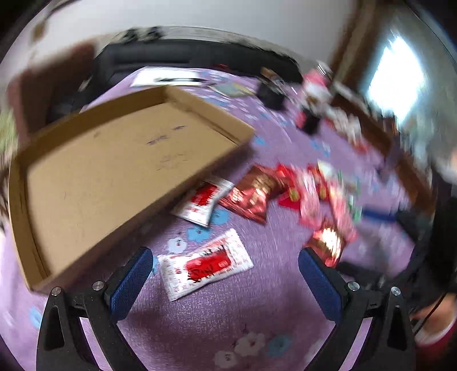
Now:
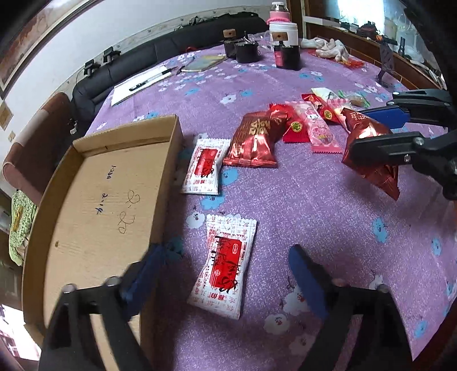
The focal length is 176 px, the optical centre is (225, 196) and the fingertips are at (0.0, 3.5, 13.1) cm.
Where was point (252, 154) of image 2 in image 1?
[248, 205]
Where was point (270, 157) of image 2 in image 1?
[262, 215]
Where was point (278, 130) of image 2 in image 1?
[278, 191]
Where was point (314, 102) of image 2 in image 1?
[316, 175]
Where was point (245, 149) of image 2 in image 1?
[243, 199]
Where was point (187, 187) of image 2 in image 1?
[178, 210]
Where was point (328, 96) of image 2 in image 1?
[329, 174]
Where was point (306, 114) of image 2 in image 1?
[305, 187]
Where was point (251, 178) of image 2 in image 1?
[238, 227]
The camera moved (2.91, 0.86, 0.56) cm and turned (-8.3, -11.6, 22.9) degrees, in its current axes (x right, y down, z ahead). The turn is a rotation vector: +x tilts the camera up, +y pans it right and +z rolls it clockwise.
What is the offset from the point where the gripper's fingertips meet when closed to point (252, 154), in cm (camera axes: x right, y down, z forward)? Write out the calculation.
Match in image 1: (248, 205)
Lens distortion: small
Without the rotation = (248, 205) rotated by (8.3, 11.6, -22.9) degrees = (282, 162)
Parallax in x = 282 - 252 = 30 px
Pixels from centre = 282 - 225 = 57 px
Depth = (focal length * move right - pixels from centre * move ahead) / parallax = (176 * 2.91 - 57 * 0.56) / 30 = (512.16 - 31.92) / 30 = 480.24 / 30 = 16.0 cm
Right of the camera ≈ 2.5 cm
Down from the camera ≈ -4.0 cm
Offset = (right, down, depth) - fingertips = (2.5, -4.0, 16.0) - (0.0, 3.5, 13.1) = (2.5, -7.5, 2.9) cm
Is that point where the fingertips would close? no
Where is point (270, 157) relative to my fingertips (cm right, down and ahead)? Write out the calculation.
Match in image 1: (262, 215)
Lens distortion: small
Without the rotation = (262, 215) rotated by (8.3, 11.6, -22.9) degrees = (300, 166)
Parallax in x = 300 - 270 = 30 px
Pixels from centre = 300 - 225 = 75 px
Depth = (focal length * move right - pixels from centre * move ahead) / parallax = (176 * 2.91 - 75 * 0.56) / 30 = (512.16 - 42) / 30 = 470.16 / 30 = 15.7 cm
Right of the camera = (x - centre x) * depth / focal length = (270 - 225) * 15.7 / 176 = 4.0 cm
Down from the camera = (y - centre y) * depth / focal length = (157 - 196) * 15.7 / 176 = -3.5 cm
Offset = (right, down, depth) - fingertips = (4.0, -3.5, 15.7) - (0.0, 3.5, 13.1) = (4.0, -7.0, 2.6) cm
Is that point where the fingertips would close? no
